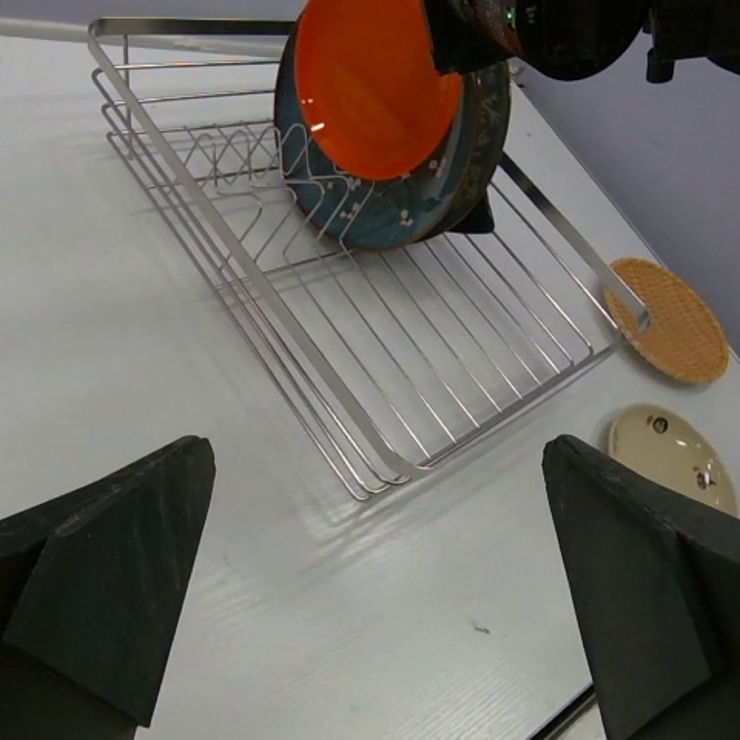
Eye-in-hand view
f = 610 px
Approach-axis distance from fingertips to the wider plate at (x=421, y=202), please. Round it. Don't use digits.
thirty-three centimetres

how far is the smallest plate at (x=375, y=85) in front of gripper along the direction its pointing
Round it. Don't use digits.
thirty-eight centimetres

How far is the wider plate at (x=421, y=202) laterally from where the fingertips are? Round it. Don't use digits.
two centimetres to the right

